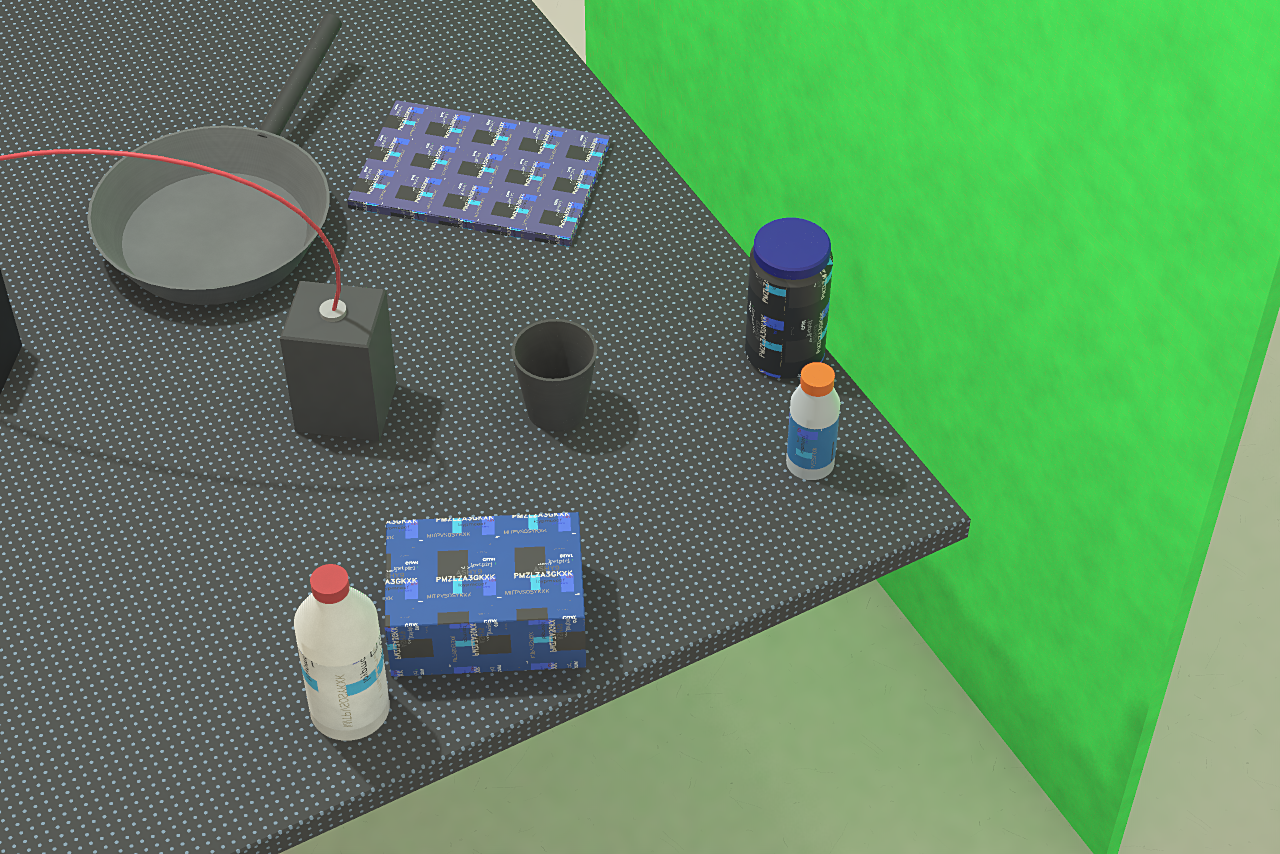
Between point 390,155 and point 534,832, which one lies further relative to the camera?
point 534,832

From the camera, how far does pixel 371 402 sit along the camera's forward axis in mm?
2117

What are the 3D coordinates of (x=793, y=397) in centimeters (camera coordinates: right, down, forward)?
(13.8, -2.7, 207.7)

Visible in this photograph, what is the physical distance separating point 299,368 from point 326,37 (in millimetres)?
503

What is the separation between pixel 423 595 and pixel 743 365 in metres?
0.443

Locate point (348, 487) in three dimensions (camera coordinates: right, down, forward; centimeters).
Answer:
(-26.8, 5.6, 212.1)

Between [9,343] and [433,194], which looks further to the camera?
[433,194]

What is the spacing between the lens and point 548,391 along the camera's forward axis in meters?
2.111

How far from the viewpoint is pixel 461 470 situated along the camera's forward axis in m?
2.135

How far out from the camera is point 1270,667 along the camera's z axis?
9.867ft

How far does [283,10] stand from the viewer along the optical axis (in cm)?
258.4

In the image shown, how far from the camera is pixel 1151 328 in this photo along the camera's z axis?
2.269 metres

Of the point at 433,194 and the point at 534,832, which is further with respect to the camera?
the point at 534,832

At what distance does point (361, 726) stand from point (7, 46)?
3.347ft

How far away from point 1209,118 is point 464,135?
0.785m

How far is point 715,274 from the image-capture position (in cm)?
230.6

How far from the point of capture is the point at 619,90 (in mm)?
3268
